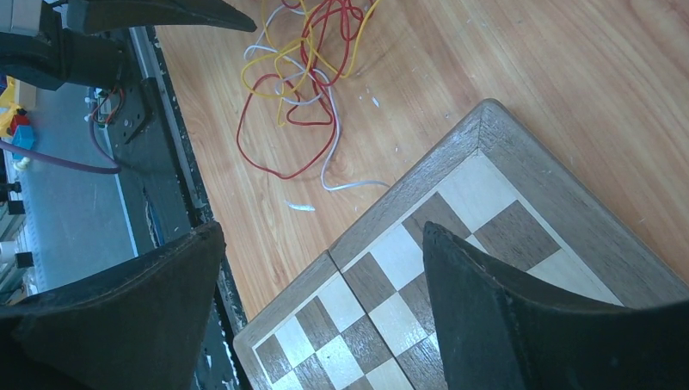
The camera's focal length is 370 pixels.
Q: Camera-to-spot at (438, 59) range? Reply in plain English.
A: It's 23.8 centimeters away.
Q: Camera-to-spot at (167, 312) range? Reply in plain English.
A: It's 10.0 centimeters away.
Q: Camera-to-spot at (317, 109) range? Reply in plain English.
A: It's 29.5 centimeters away.
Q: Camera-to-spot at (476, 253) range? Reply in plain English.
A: It's 10.7 centimeters away.
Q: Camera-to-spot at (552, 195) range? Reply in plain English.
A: It's 18.3 centimeters away.
